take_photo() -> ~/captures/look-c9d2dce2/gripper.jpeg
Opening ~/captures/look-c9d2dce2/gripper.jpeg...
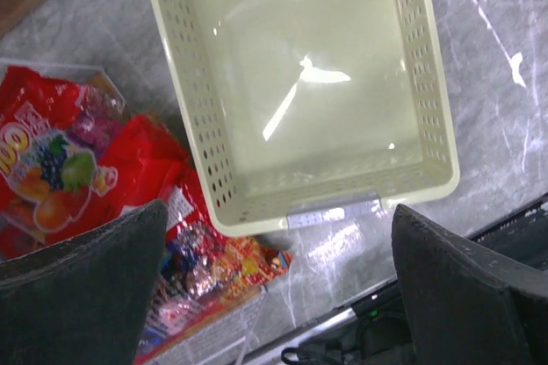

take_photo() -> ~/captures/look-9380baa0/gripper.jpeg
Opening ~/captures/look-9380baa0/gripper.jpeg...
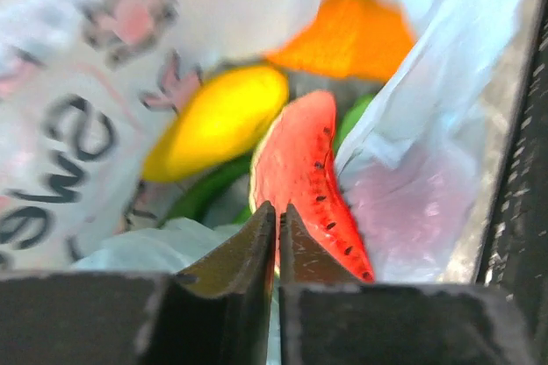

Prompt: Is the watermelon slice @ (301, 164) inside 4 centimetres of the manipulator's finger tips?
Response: No.

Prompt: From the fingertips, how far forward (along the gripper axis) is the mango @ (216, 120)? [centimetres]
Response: About 9.8 centimetres.

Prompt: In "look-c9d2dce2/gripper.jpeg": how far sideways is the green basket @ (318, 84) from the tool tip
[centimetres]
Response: Right: 2.8 centimetres.

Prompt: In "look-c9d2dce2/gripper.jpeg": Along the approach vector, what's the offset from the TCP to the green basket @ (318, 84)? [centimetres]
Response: About 21.9 centimetres.

